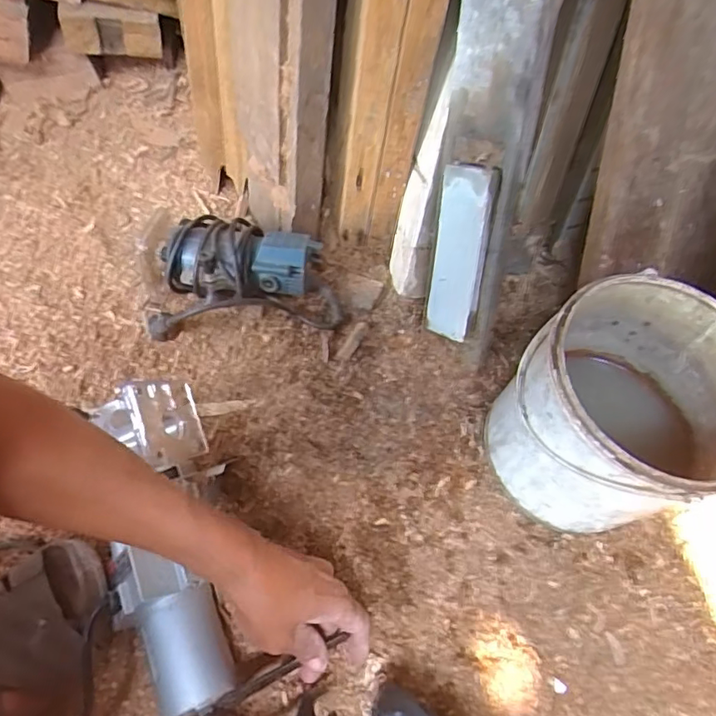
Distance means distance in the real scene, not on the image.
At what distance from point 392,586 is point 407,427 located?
162 millimetres

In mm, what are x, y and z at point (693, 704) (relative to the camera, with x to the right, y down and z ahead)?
(287, 296, 464)

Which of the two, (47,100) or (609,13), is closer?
(609,13)

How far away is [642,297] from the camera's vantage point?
1.533ft

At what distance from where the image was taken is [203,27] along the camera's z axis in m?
0.603

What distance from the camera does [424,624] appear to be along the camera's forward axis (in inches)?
19.36

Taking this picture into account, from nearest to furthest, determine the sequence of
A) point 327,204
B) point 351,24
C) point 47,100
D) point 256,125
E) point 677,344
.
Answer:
point 677,344 < point 351,24 < point 256,125 < point 327,204 < point 47,100

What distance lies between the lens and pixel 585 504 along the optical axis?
17.69 inches

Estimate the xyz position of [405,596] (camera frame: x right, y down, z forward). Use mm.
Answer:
(44, 221, 503)

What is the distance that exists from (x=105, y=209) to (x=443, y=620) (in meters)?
0.683

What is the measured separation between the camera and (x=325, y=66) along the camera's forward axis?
20.27 inches

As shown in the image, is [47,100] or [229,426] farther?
[47,100]

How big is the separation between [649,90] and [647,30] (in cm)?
4.9

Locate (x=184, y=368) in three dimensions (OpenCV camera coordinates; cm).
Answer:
(-20.2, 1.3, 63.1)

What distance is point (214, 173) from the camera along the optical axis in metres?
0.756

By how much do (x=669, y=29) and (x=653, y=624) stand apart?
0.530 metres

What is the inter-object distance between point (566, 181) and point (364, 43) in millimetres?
373

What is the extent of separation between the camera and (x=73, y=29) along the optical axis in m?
0.798

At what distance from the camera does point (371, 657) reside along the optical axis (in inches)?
18.71

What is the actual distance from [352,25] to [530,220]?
0.350 metres

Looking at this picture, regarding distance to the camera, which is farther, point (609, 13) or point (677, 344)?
point (609, 13)

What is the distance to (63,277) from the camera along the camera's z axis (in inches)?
27.75

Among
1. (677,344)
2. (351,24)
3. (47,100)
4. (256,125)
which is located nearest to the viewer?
(677,344)
